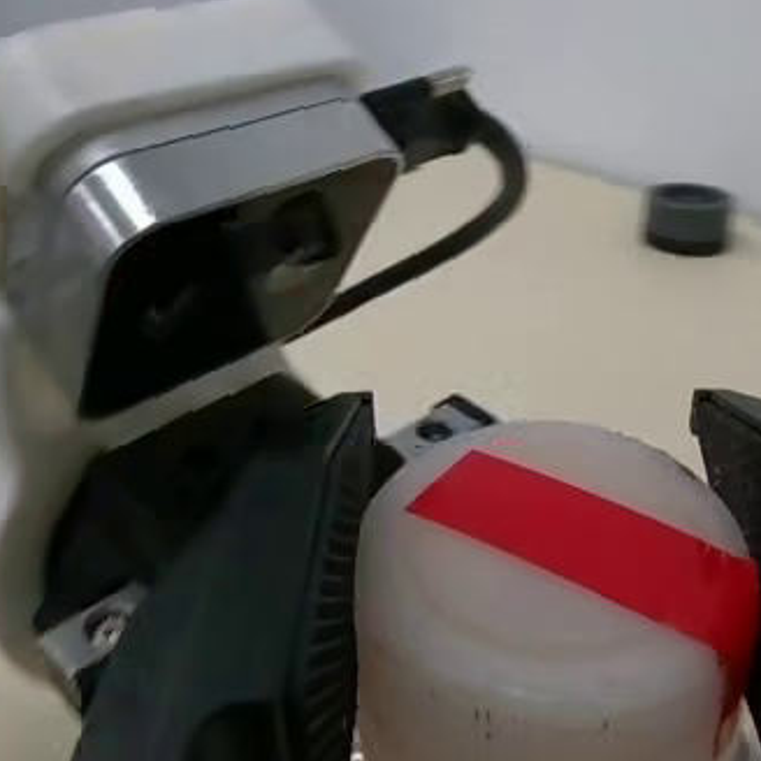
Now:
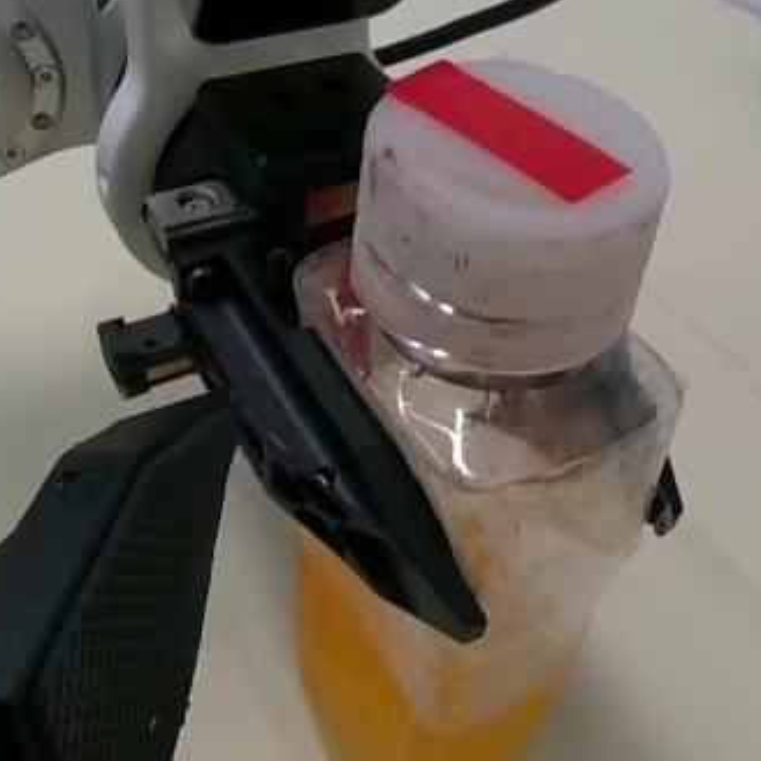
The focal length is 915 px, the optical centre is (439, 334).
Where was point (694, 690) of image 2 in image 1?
out of view
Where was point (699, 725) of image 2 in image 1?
out of view
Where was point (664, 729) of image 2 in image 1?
out of view
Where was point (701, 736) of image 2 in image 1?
out of view
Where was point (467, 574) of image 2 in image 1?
out of view
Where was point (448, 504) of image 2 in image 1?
out of view
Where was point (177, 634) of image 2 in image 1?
on the gripper
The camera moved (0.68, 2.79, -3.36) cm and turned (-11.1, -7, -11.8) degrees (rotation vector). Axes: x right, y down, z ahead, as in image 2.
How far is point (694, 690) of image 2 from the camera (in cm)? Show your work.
In image 1: out of view, so can't triangulate
Depth by eye ≈ 25.1 cm
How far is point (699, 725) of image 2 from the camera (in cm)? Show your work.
In image 1: out of view, so can't triangulate
Depth by eye ≈ 24.3 cm
